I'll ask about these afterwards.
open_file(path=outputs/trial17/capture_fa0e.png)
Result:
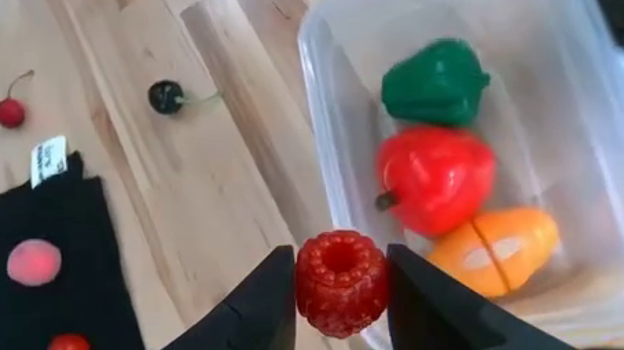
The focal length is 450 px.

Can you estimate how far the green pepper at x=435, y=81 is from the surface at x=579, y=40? About 6.6 centimetres
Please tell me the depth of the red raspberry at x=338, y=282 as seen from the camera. About 9.6 centimetres
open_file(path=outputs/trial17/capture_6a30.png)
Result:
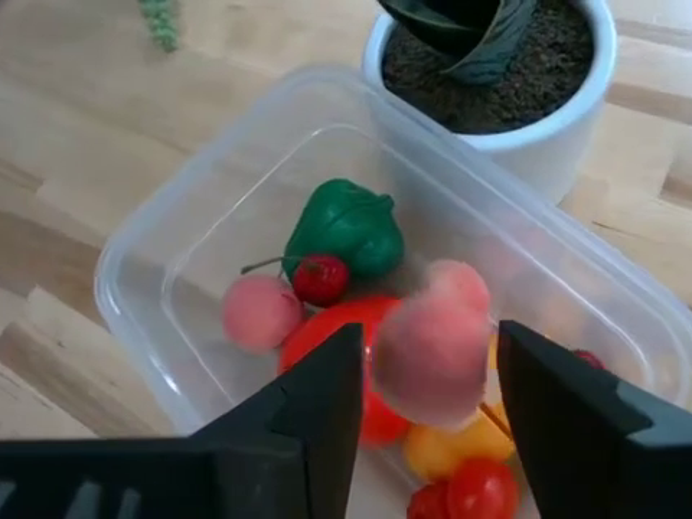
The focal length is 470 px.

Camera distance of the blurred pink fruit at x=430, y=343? About 9.8 centimetres
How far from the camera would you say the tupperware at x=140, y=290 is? About 17.5 centimetres
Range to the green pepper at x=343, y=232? About 19.8 centimetres
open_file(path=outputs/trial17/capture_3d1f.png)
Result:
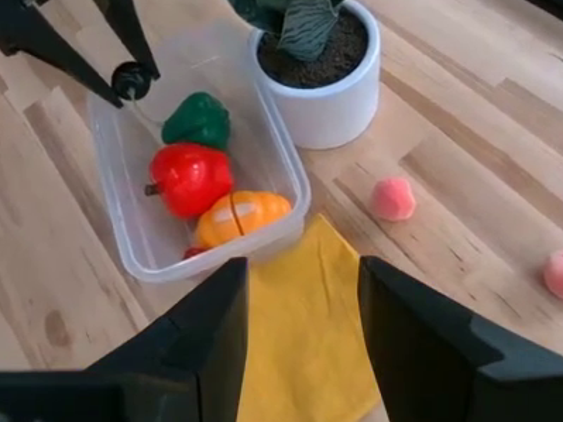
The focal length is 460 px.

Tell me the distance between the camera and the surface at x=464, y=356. About 6.3 centimetres
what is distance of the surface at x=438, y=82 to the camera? About 37.6 centimetres
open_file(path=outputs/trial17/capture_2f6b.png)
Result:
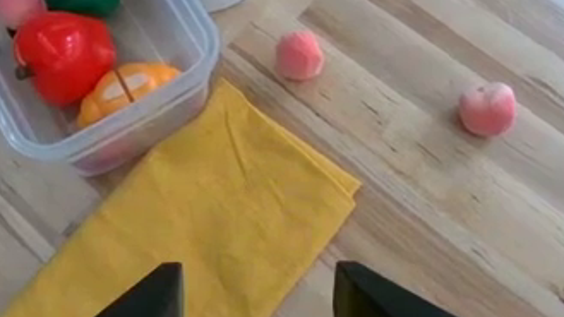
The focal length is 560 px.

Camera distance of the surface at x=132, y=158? About 35.0 centimetres
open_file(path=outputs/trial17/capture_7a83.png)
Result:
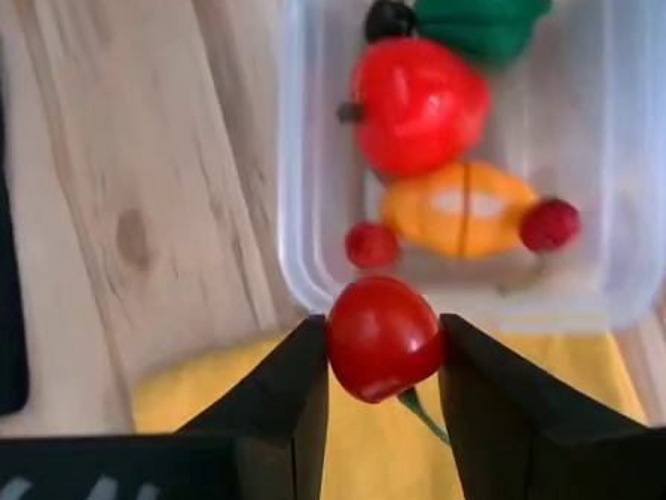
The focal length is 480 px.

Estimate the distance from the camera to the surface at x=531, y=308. About 15.5 centimetres
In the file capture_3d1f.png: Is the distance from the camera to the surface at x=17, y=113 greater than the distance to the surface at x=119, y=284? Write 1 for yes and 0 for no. 1
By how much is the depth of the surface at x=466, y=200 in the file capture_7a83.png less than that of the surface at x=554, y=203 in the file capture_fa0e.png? 4.6 centimetres
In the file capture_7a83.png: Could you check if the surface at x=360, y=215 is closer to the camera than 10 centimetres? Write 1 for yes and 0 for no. 0
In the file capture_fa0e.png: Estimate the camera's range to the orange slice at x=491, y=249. About 21.8 centimetres
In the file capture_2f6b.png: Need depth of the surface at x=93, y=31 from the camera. About 33.6 centimetres
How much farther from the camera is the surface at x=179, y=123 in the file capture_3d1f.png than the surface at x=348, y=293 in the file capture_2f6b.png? 25.8 centimetres
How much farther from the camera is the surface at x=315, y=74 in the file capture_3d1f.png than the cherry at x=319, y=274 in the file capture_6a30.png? 12.9 centimetres
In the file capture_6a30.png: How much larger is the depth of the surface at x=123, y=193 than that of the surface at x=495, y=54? About 15.2 centimetres
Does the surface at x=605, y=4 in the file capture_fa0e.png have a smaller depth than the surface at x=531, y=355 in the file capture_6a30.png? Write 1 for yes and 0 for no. 0
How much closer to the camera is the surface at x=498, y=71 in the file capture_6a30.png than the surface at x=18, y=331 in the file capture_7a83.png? 9.8 centimetres
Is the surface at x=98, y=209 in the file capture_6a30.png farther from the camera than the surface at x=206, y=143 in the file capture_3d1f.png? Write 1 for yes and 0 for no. 0
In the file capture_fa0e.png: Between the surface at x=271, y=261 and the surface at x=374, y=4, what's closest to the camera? The surface at x=271, y=261
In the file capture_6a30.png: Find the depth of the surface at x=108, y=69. About 34.5 centimetres
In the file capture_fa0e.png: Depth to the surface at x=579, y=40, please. About 19.0 centimetres
